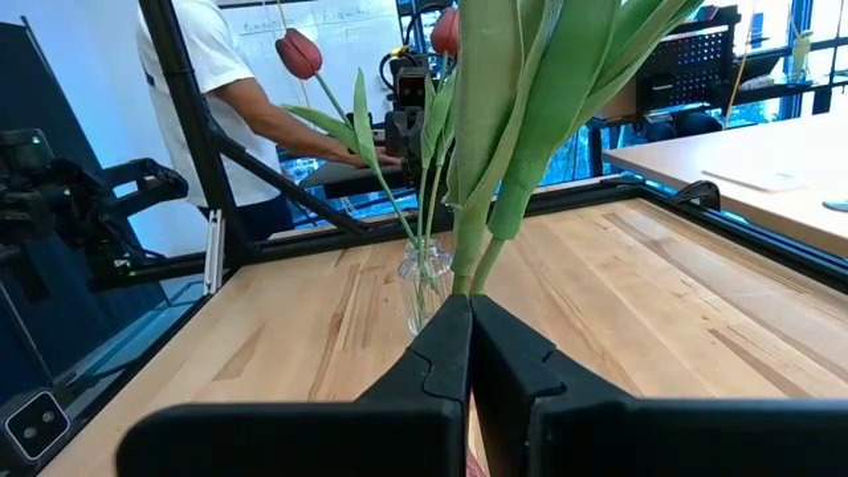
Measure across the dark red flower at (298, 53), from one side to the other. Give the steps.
Physical span ≈ 3.3 cm
Edge pixels: (286, 66), (311, 41)
Span in pixels = √((311 - 286)² + (66 - 41)²) = 35 px
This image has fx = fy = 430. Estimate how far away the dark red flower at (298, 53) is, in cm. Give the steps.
Depth = focal length × physical span / span in pixels = 430 × 3.3 / 35 = 40.5 cm
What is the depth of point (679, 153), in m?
1.04
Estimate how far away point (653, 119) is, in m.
2.31
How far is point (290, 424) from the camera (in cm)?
3.4
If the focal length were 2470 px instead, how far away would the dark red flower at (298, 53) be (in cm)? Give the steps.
Depth = focal length × physical span / span in pixels = 2470 × 3.3 / 35 = 232.9 cm
